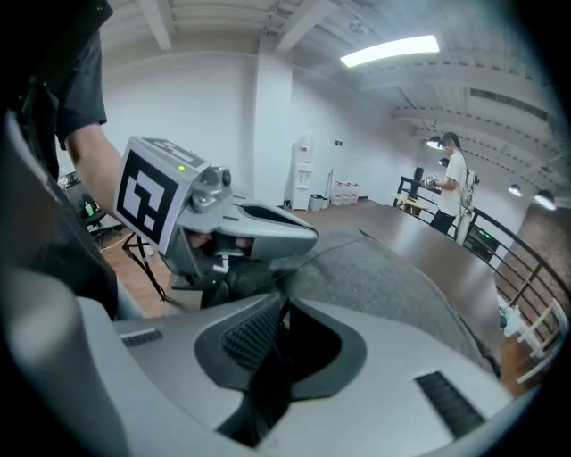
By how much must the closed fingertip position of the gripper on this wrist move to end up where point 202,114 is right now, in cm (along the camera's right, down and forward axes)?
(-125.6, -173.8, 136.1)

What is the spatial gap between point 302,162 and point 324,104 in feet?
4.335

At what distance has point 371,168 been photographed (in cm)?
314.9

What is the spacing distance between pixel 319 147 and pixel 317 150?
0.083 m

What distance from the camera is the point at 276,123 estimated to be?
1.758 m

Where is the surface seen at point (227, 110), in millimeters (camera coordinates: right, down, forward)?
(-898, -1775, 1565)

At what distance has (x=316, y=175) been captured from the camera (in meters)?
2.745

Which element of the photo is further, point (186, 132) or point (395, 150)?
point (395, 150)

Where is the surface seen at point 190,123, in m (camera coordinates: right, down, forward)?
(-1.448, -1.561, 1.473)

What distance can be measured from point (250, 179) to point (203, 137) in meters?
1.042

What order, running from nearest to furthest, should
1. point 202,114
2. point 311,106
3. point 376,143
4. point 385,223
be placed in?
point 385,223
point 202,114
point 311,106
point 376,143

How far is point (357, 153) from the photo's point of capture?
110.53 inches

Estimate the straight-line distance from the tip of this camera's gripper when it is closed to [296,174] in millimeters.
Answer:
2454

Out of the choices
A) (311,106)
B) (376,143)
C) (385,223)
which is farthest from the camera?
(376,143)

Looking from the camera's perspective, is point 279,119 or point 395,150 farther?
point 395,150

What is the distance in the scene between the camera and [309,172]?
232.8 centimetres

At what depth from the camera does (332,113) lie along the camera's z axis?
2.161m

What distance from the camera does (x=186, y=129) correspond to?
149.9cm

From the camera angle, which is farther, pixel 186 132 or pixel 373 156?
pixel 373 156

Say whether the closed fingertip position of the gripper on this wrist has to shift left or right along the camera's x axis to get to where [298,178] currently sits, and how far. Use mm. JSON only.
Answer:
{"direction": "right", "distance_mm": 235}

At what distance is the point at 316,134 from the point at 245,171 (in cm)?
156.2

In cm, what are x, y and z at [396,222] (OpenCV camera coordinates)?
(63.6, -2.1, 64.2)

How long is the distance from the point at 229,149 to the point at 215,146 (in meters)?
0.232

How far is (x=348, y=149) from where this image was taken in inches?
105.52

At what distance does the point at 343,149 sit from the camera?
263.9cm

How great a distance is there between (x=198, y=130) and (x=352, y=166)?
10.755 feet
